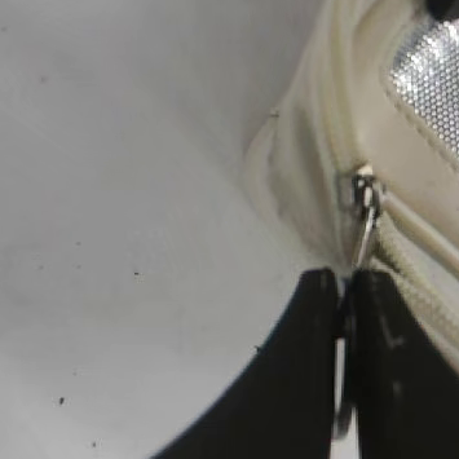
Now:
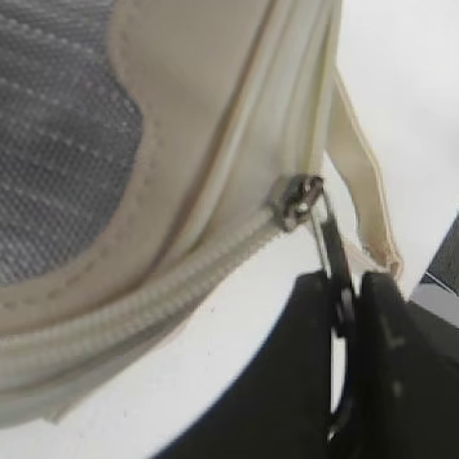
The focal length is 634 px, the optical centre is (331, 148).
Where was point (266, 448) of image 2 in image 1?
on the gripper
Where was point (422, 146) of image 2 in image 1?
out of view
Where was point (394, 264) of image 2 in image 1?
out of view
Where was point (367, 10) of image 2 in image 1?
out of view
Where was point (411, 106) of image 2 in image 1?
out of view
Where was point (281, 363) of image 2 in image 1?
on the gripper
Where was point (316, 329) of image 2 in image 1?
on the gripper
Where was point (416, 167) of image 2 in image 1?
out of view
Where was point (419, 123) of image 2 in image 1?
out of view
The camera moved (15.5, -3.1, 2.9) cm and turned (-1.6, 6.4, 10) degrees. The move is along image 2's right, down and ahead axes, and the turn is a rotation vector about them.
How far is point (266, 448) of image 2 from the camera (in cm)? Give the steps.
Same point in image 1: it moves with the camera, so can't triangulate
Estimated depth ≈ 6.7 cm
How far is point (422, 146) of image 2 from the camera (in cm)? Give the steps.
Same point in image 1: out of view, so can't triangulate
Estimated depth ≈ 32.4 cm
